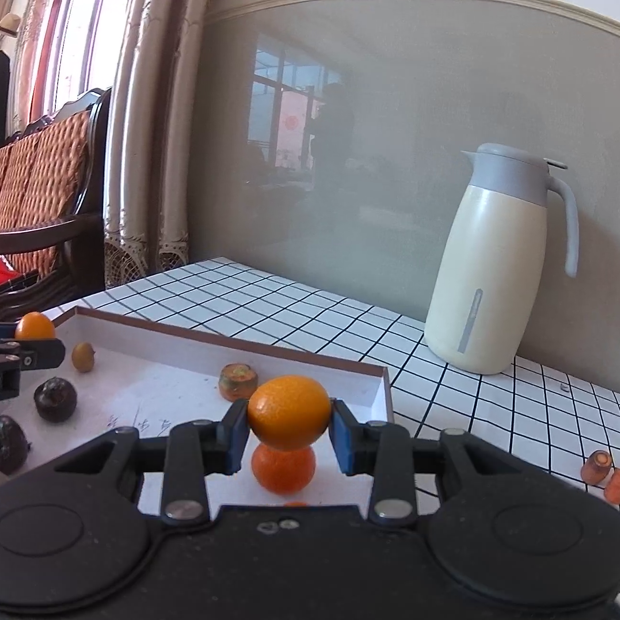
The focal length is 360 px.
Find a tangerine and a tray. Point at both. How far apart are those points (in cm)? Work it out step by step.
Tangerine: pixel (289, 409), depth ~ 13.0 cm
Tray: pixel (154, 377), depth ~ 32.6 cm
Gap in the image plane ~ 13.4 cm
Depth gap = 32.6 - 13.0 = 19.6 cm
Distance = sqrt(gap in the image plane**2 + depth gap**2) = sqrt(13.4**2 + 19.6**2) = 23.7 cm
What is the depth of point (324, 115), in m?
0.528
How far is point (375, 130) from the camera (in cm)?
49.2
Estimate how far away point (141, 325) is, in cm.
33.7
